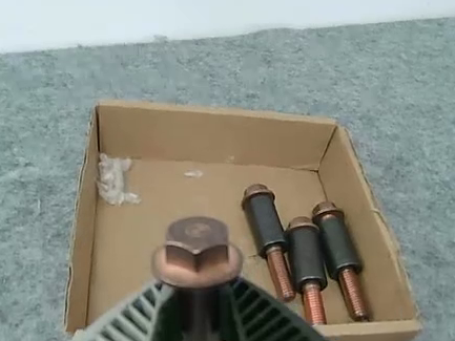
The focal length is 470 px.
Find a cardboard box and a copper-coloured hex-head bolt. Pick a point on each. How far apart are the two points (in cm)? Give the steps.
Cardboard box: at (302, 155), depth ≈ 32.3 cm
Copper-coloured hex-head bolt: at (342, 258), depth ≈ 26.3 cm
Offset in the image plane ≈ 6.7 cm
Depth offset = 32.3 − 26.3 = 6.0 cm
Straight-line distance = √(offset in the image plane² + depth offset²) = √(6.7² + 6.0²) = 9.0 cm
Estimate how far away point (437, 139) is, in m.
0.387
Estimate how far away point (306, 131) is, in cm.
31.0
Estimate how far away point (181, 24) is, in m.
0.435
